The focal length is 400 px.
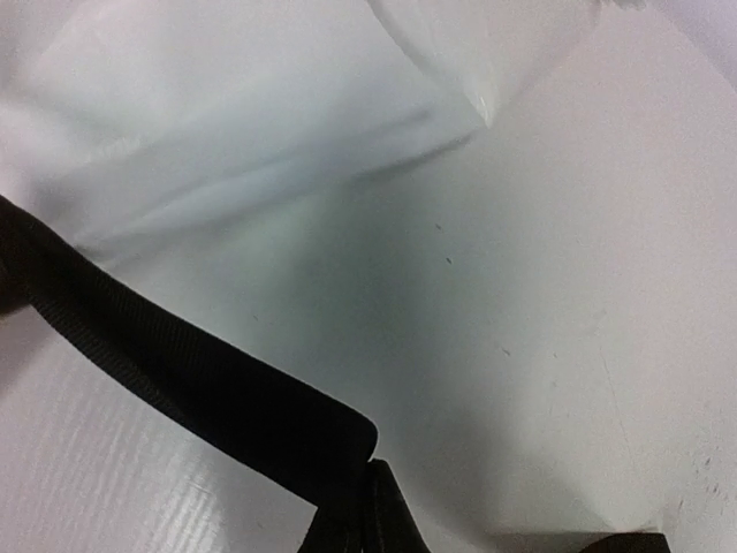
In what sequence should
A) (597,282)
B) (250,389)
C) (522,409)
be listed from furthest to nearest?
(597,282)
(522,409)
(250,389)

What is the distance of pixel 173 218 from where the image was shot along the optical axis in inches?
5.11

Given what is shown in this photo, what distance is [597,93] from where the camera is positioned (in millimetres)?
194

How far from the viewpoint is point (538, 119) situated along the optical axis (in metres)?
0.17

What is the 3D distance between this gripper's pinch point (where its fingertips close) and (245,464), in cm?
4.6

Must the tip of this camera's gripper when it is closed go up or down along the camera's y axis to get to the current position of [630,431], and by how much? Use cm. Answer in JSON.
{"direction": "down", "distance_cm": 2.1}

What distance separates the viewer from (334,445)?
0.393 ft

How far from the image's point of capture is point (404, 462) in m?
0.13

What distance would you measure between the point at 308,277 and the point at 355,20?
0.432 ft

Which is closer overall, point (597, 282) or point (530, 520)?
point (530, 520)

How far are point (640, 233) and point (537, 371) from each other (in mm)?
104

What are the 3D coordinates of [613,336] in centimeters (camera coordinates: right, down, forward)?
(11.6, 2.7, 15.5)

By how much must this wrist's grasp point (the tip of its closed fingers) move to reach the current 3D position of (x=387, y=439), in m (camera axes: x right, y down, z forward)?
(0.007, 0.004, 0.033)

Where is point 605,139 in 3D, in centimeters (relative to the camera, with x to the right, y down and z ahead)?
(13.7, -7.7, 18.4)

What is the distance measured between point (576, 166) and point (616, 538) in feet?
0.60

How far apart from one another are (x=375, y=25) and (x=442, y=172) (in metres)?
0.09

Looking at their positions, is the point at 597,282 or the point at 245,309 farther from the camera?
the point at 597,282

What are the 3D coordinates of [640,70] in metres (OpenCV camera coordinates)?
(0.211, -0.155, 0.218)

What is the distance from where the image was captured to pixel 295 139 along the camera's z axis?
14.6 centimetres

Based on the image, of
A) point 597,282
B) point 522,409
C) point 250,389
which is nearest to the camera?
point 250,389

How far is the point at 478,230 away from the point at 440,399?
0.07 meters

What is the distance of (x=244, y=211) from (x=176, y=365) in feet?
0.19

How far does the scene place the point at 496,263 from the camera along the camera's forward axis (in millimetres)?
150

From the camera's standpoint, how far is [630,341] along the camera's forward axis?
0.515 feet

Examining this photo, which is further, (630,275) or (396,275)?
(630,275)

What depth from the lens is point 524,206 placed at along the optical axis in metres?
0.16

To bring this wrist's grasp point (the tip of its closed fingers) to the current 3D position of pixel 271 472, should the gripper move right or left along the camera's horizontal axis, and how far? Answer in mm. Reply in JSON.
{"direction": "left", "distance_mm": 31}
